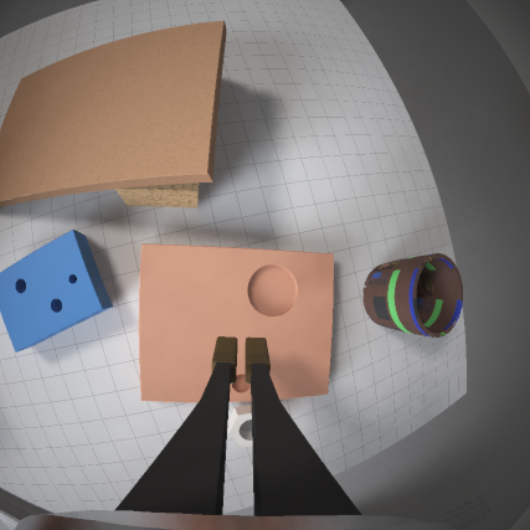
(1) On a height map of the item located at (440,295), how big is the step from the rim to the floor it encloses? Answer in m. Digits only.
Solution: 0.05
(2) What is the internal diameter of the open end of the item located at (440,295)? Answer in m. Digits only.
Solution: 0.05
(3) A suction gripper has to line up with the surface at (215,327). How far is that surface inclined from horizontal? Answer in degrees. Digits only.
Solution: 0
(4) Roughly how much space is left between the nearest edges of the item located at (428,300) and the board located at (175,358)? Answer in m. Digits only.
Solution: 0.03
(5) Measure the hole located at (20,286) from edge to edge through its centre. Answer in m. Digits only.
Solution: 0.01
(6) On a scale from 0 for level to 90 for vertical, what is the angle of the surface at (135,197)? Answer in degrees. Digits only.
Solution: 90
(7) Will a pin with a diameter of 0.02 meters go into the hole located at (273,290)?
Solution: Yes
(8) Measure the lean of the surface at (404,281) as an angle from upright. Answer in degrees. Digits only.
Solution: 0
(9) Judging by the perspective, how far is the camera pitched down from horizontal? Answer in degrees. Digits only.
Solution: 75
